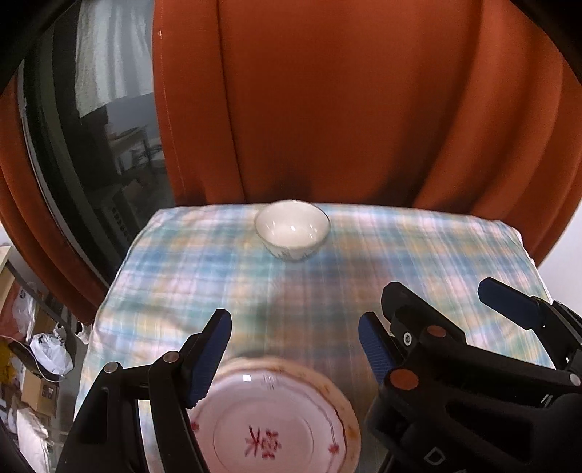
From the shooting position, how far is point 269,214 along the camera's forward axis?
0.395 meters

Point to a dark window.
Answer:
(91, 146)

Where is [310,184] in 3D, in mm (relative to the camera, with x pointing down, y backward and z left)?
(-159, -489, -38)

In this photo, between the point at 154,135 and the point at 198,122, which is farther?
the point at 154,135

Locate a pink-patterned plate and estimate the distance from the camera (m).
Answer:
(269,422), 0.202 m

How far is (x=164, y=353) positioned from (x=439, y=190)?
2.209ft

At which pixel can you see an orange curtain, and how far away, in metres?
(346, 102), 0.331 metres

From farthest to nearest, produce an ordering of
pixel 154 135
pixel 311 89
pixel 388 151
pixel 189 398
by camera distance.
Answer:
1. pixel 154 135
2. pixel 388 151
3. pixel 311 89
4. pixel 189 398

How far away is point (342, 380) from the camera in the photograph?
26.3 cm

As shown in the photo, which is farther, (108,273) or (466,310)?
(108,273)

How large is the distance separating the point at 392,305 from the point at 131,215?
1691 millimetres

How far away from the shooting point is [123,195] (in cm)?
116.4

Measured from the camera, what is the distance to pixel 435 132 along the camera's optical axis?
0.360m

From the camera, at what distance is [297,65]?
0.275m

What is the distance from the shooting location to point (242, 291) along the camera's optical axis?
13.94 inches

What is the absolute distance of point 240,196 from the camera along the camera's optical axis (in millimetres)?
496

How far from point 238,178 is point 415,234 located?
0.423 m

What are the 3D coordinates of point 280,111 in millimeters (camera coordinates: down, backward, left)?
(-259, -347, 24)

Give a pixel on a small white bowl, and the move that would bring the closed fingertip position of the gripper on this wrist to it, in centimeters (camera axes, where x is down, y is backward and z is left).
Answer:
(292, 230), offset (-7.9, -28.8, 0.2)

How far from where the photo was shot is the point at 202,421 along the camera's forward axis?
0.185m

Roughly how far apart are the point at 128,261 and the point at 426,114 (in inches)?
27.29
